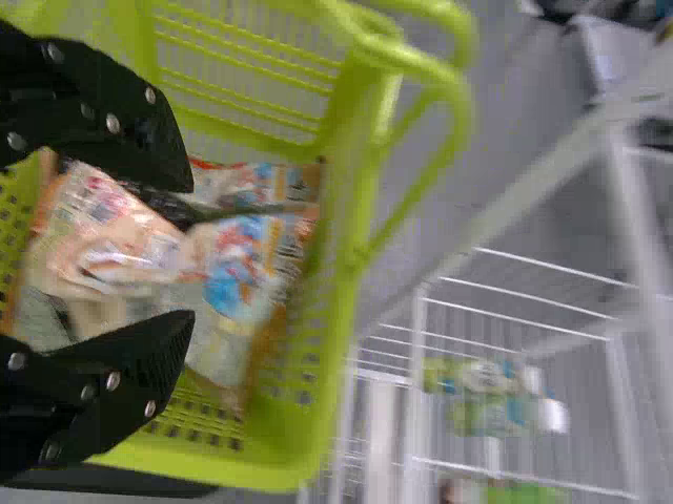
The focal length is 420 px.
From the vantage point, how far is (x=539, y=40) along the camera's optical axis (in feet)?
6.379

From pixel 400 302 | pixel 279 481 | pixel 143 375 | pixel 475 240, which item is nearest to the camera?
pixel 143 375

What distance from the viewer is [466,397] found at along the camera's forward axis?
67.5cm

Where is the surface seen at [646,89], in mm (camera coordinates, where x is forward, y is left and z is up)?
(207, -154, 81)

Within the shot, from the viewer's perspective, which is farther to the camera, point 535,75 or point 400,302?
point 535,75

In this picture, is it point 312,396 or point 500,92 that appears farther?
point 500,92

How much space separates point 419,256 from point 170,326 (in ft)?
4.033

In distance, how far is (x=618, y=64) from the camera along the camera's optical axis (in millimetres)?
1832

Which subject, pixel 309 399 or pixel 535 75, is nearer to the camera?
pixel 309 399

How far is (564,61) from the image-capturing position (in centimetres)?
191.9

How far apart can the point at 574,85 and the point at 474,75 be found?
20.18 inches

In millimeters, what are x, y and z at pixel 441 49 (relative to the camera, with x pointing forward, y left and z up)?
(1747, -423, 851)

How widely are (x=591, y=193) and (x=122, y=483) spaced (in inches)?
69.63

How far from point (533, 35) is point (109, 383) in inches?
92.02

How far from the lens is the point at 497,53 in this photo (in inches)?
72.28

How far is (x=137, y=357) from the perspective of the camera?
132mm

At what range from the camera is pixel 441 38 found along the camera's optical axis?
5.822ft

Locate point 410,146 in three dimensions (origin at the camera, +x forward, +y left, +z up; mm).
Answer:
(1504, -252, 376)

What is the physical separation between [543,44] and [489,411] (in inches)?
75.95

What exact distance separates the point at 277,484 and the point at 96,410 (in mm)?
128

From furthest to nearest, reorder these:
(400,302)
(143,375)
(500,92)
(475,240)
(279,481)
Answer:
(500,92) → (400,302) → (475,240) → (279,481) → (143,375)

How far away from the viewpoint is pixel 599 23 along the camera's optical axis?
1.946 m

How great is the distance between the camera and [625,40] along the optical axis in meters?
1.929
